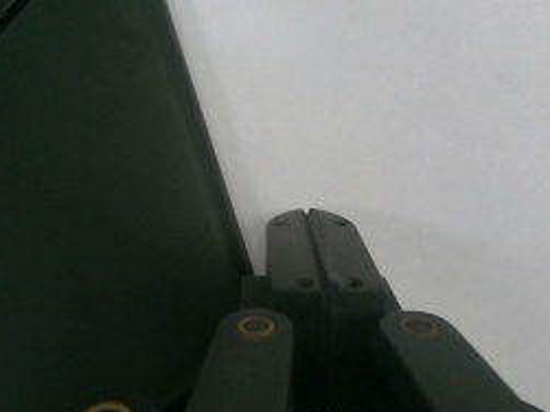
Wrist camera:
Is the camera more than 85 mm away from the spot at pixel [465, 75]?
Yes
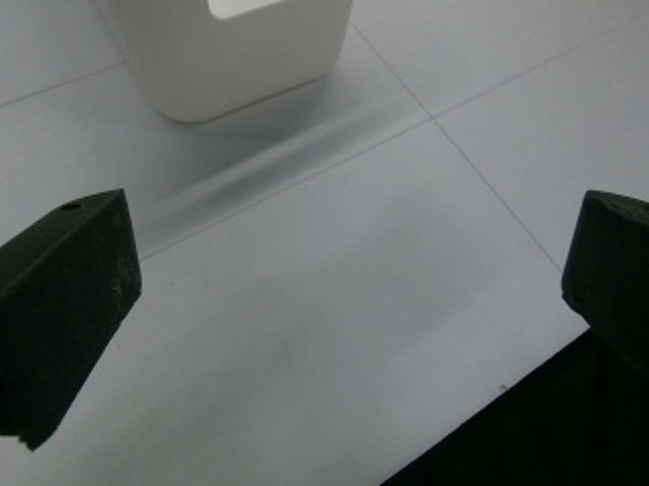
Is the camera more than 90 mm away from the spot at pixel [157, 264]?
Yes
